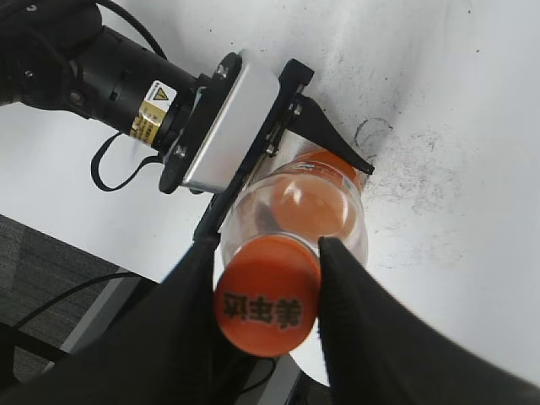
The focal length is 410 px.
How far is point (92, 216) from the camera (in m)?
0.388
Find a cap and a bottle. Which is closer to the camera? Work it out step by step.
Cap: at (267, 291), depth ≈ 10.7 cm
Bottle: at (306, 202), depth ≈ 15.5 cm
Compare the depths: 10.7 < 15.5
Closer to the camera: cap
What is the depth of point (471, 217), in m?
0.322
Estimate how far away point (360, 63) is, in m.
0.319
